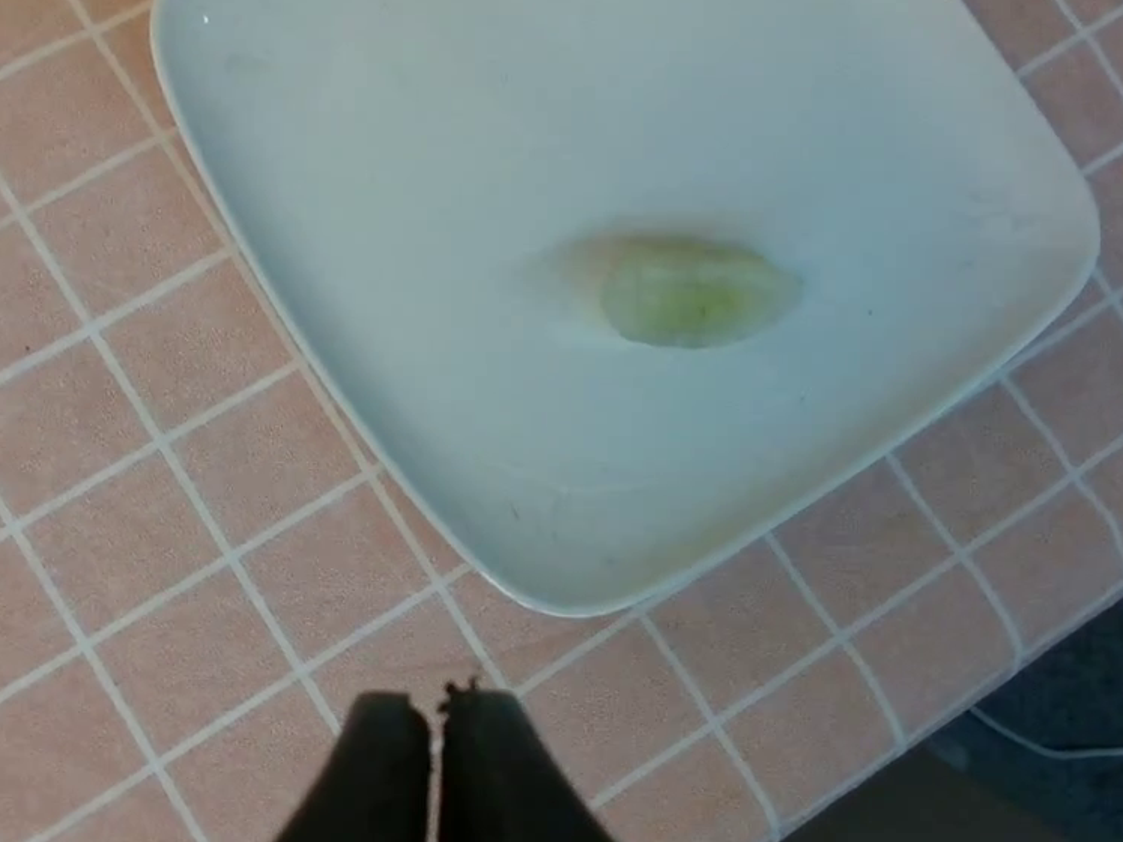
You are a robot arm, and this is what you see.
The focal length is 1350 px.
How much distance lies between the pale green dumpling seen at (x=693, y=295) and the plate seen at (x=493, y=77), point to point in mm? No need to be exact. Number only. 95
how wide the pale green dumpling is in mm? No need to be exact. Number only. 32
What's the biggest dimension of the pale green dumpling in mm? No need to be exact. Number only. 58
For this image, determine the depth of the pale green dumpling. (in mm) No need to be exact. Number only. 396
